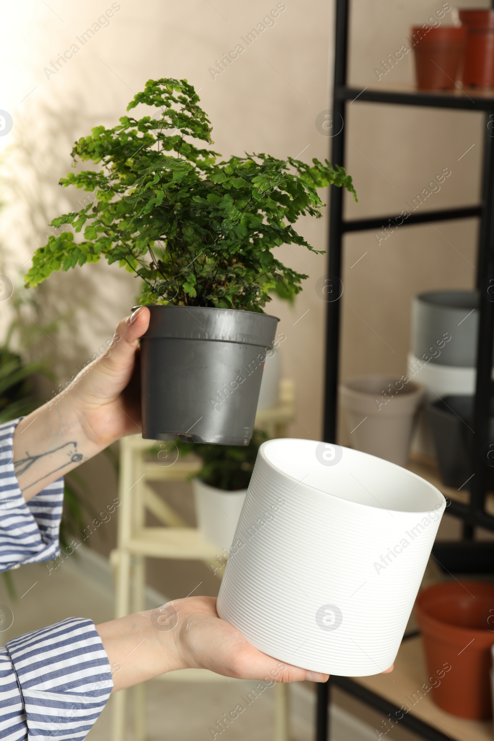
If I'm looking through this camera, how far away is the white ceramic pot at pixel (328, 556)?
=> Its depth is about 930 mm.
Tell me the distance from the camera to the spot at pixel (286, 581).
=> Somewhere near 944 mm.
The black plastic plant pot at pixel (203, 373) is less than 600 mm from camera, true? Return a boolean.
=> false
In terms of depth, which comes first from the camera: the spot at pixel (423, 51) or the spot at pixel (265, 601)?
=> The spot at pixel (265, 601), by the look of it.
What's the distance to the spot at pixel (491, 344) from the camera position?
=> 1342 mm or so.
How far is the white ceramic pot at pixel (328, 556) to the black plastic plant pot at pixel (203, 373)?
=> Somewhere around 205 mm.
